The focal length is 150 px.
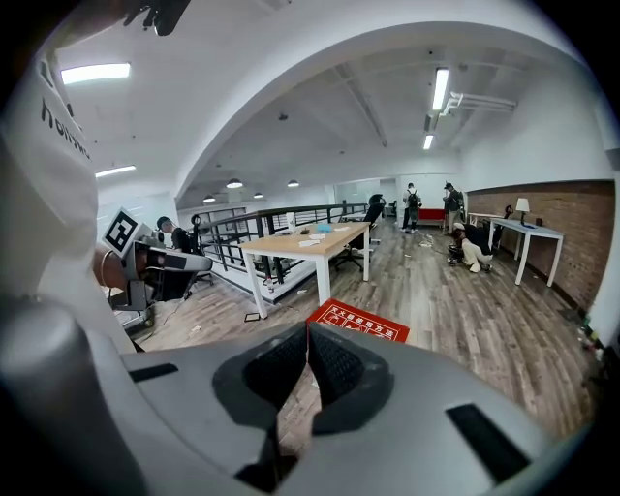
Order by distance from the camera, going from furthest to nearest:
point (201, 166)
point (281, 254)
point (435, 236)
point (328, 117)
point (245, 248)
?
1. point (435, 236)
2. point (328, 117)
3. point (201, 166)
4. point (245, 248)
5. point (281, 254)

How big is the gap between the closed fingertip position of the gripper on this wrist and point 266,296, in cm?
161.7

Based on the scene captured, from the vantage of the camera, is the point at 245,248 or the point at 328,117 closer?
the point at 245,248

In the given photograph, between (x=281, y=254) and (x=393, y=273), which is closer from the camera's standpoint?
(x=281, y=254)

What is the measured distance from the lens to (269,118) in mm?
2672

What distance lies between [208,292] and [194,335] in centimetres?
93.6

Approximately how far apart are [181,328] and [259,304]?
0.985 m

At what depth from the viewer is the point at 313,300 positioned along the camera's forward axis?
5.137 ft

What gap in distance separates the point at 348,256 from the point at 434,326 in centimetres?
156.5

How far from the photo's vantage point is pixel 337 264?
2267 millimetres

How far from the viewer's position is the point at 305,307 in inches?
57.65

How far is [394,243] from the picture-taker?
327.9cm

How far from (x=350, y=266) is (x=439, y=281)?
4.282ft

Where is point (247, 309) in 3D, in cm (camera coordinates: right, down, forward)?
(-69.2, 65.5, 150.1)

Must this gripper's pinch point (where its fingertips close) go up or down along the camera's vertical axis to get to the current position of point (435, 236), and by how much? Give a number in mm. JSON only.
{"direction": "up", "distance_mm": 461}

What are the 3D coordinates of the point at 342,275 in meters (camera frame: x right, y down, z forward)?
(0.475, 0.356, 2.062)

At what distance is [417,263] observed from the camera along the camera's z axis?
2.070 meters

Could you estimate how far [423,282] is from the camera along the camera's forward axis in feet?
5.103

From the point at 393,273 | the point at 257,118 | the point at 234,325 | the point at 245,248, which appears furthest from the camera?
the point at 257,118

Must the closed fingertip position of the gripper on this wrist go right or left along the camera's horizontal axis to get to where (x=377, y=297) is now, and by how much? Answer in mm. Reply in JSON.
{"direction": "right", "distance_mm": 740}

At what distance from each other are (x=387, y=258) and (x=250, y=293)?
2346 millimetres

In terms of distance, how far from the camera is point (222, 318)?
1362mm

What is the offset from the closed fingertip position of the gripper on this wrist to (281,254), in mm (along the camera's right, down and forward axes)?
(-167, -32, 790)

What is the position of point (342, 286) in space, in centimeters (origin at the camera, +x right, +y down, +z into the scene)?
(41.4, 44.4, 178.5)

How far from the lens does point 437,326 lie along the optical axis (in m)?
0.900

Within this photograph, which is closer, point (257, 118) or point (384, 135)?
point (257, 118)

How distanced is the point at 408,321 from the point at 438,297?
557mm
